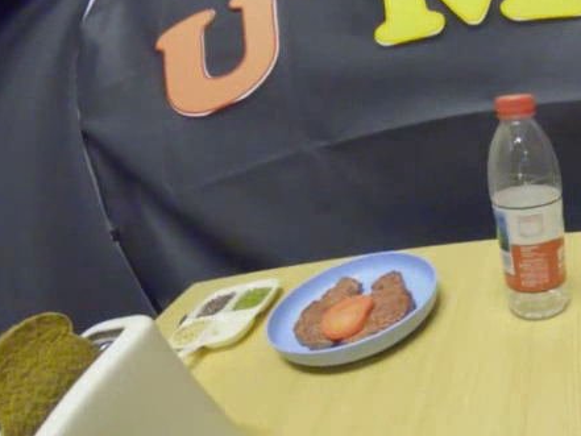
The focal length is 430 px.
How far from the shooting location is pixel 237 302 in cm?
64.0

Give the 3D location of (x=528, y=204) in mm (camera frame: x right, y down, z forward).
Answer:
(189, -18, 306)

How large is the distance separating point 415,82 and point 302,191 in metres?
0.300

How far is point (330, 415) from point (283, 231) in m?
0.555

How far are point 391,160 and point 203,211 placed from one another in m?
0.435

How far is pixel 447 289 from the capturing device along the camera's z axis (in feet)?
1.492

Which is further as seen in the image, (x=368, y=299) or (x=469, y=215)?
(x=469, y=215)

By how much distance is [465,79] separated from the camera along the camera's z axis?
61.3cm

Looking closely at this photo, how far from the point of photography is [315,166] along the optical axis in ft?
2.568

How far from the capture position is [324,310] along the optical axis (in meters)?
0.489

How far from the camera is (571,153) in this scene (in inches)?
21.58

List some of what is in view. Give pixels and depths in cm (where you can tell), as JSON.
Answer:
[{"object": "round brown bread slice", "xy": [29, 373]}, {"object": "clear water bottle", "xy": [528, 214]}, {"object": "small sauce dish", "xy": [227, 314], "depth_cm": 60.4}]

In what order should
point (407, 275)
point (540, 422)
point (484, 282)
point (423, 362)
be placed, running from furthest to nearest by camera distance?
point (407, 275) → point (484, 282) → point (423, 362) → point (540, 422)

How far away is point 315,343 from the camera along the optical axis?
0.433 meters

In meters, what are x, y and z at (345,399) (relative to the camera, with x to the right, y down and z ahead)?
(0.040, 0.176, 0.335)

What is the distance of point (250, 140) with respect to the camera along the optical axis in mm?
832

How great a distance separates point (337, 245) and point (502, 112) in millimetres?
531

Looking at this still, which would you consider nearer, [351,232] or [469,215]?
[469,215]
